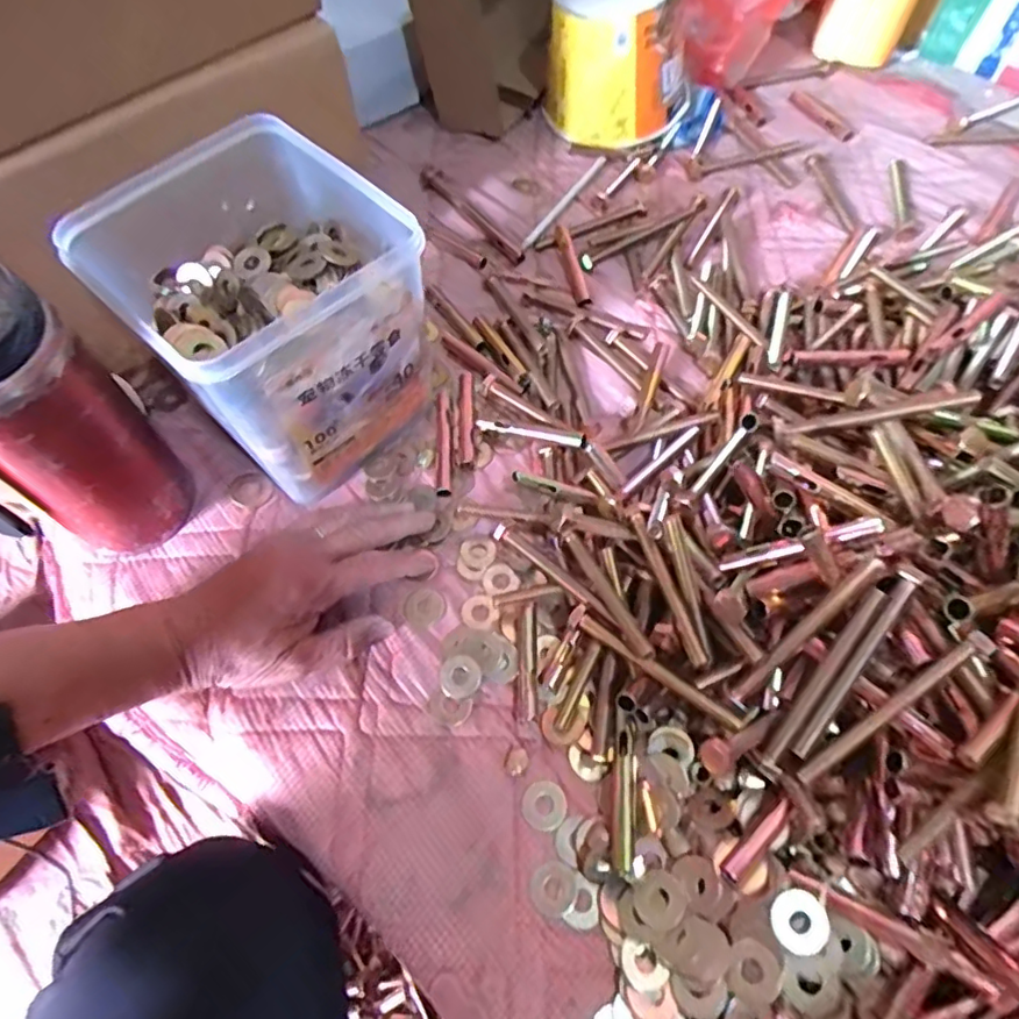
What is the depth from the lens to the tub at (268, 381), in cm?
41.9
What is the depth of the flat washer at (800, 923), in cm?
30.2
